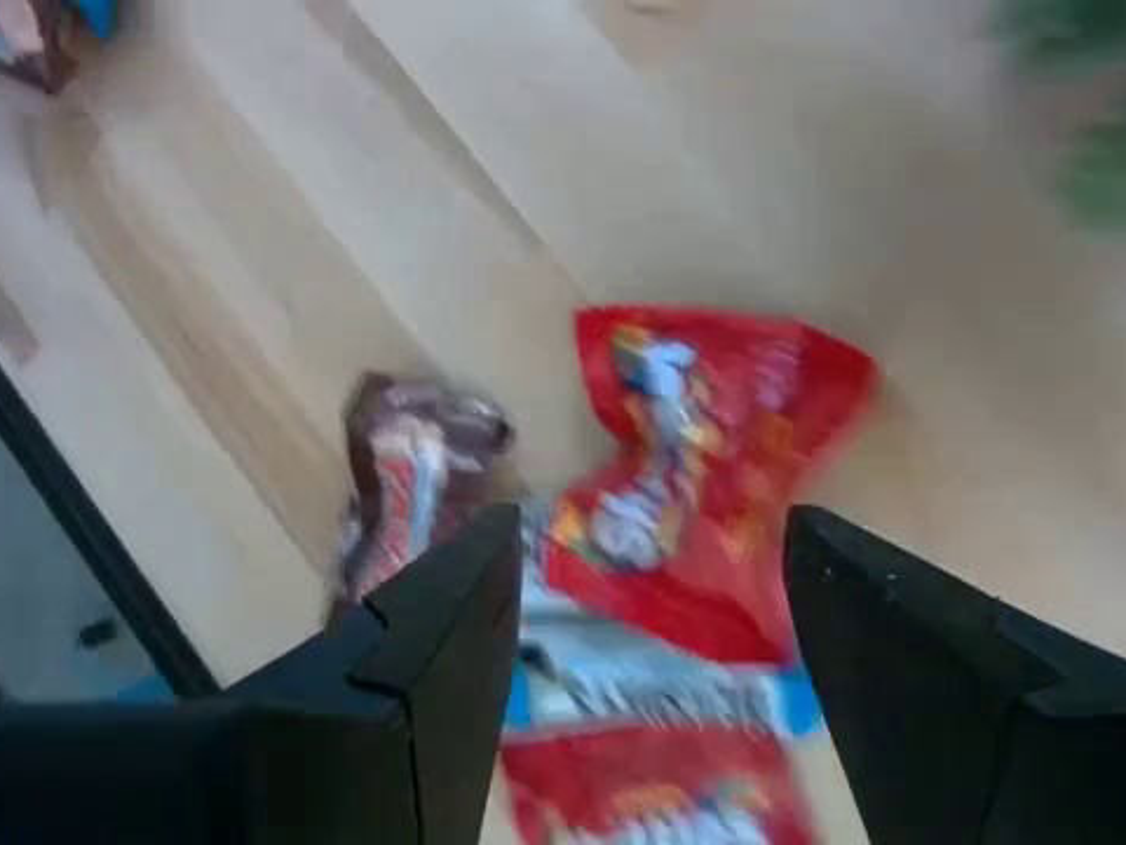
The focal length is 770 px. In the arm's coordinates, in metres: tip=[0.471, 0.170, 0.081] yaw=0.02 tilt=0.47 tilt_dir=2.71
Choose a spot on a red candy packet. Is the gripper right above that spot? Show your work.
Red candy packet: pixel (728, 390)
Where the gripper would land: (772, 458)
Gap right in the image ≈ -0.011 m
Gap up in the image ≈ 0.014 m
Image right, in the arm's axes = (cos(yaw), sin(yaw)) = (cos(0.02), sin(0.02)) = (1.000, 0.020)
Image up, in the arm's axes = (-sin(yaw), cos(yaw)) = (-0.020, 1.000)
Move = gap right × image right + gap up × image up = -0.011 × (1.000, 0.020) + 0.014 × (-0.020, 1.000) = (-0.011, 0.014) m
Target = tip + move = (0.471, 0.170) + (-0.011, 0.014) = (0.460, 0.184) m
Length of the move = √((-0.011)² + 0.014²) = 0.018 m
Lined up (within 0.02 m)? 0.018 < 0.02, so yes
